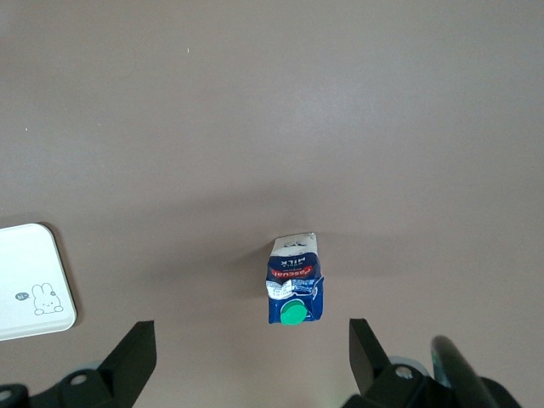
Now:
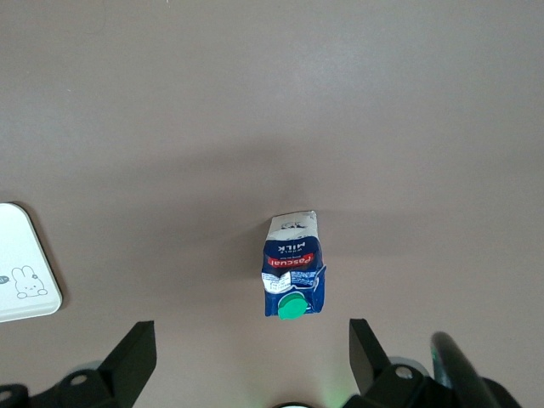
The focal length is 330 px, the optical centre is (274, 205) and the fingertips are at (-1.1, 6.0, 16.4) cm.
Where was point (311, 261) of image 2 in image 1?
[310, 272]
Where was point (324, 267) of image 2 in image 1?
[322, 277]
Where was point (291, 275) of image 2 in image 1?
[292, 283]
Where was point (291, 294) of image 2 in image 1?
[293, 301]
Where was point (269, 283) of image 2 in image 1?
[272, 290]
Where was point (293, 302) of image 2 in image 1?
[294, 308]
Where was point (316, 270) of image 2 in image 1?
[315, 279]
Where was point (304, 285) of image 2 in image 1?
[303, 292]
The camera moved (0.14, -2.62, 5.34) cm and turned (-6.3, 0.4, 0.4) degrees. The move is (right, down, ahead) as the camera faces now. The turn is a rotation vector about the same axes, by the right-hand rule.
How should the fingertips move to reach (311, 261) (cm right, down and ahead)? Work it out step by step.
In image 1: (310, 272)
Lens distortion: small
Corrected for the turn = (310, 272) rotated by (6.3, -0.4, -0.4) degrees = (307, 235)
Disparity in y = 235 - 261 = -26 px
Pixels from centre = 235 - 205 = 30 px
Depth = (focal length × move down - pixels from centre × move ahead) / disparity = (330 × (-2.62) - 30 × 5.34) / (-26) = (-864.6 - 160.2) / (-26) = -1024.8 / (-26) = 39.4 cm
Right of the camera = (x - centre x) × depth / focal length = (311 - 274) × 39.4 / 330 = 4.4 cm
Down from the camera = (y - centre y) × depth / focal length = (261 - 205) × 39.4 / 330 = 6.7 cm
Offset = (right, down, depth) - fingertips = (4.4, 6.7, 39.4) - (-1.1, 6.0, 16.4) = (5.5, 0.7, 23.0) cm
Is that point where the fingertips would close? no
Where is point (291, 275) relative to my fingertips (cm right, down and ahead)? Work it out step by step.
In image 1: (292, 283)
Lens distortion: small
Corrected for the turn = (292, 283) rotated by (6.3, -0.4, -0.4) degrees = (290, 245)
Disparity in y = 245 - 275 = -30 px
Pixels from centre = 245 - 205 = 40 px
Depth = (focal length × move down - pixels from centre × move ahead) / disparity = (330 × (-2.62) - 40 × 5.34) / (-30) = (-864.6 - 213.6) / (-30) = -1078.2 / (-30) = 35.9 cm
Right of the camera = (x - centre x) × depth / focal length = (291 - 274) × 35.9 / 330 = 1.8 cm
Down from the camera = (y - centre y) × depth / focal length = (275 - 205) × 35.9 / 330 = 7.6 cm
Offset = (right, down, depth) - fingertips = (1.8, 7.6, 35.9) - (-1.1, 6.0, 16.4) = (2.9, 1.6, 19.5) cm
Is that point where the fingertips would close? no
